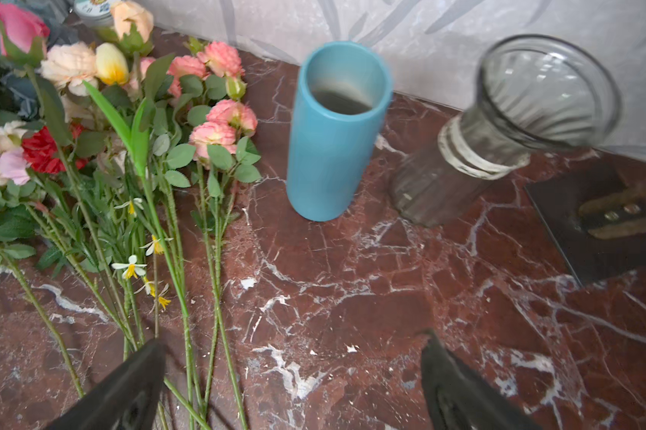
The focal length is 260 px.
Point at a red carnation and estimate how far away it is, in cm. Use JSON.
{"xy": [39, 147], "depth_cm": 30.0}
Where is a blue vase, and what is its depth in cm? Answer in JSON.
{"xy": [346, 82], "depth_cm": 22.6}
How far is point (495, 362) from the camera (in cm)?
32.4
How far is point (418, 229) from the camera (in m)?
0.381
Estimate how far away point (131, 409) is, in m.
0.077
